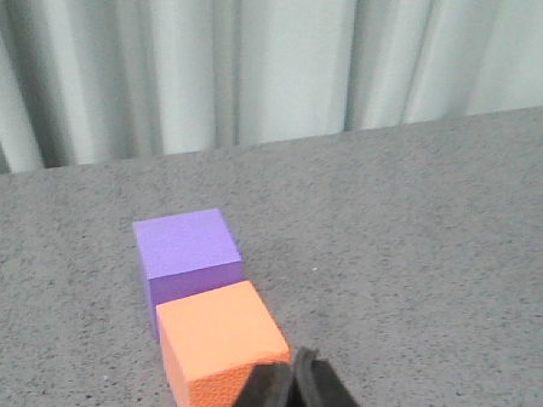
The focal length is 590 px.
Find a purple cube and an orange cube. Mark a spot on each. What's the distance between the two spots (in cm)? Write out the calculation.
Purple cube: pixel (189, 254), depth ~ 38.3 cm
Orange cube: pixel (219, 332), depth ~ 33.4 cm
Difference across the image ~ 5.1 cm
Depth difference = 38.3 - 33.4 = 4.9 cm
Total distance = sqrt(difference across the image**2 + depth difference**2) = sqrt(5.1**2 + 4.9**2) = 7.1 cm
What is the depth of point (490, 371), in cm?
39.7
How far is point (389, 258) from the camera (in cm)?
48.1
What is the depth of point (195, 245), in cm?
39.1
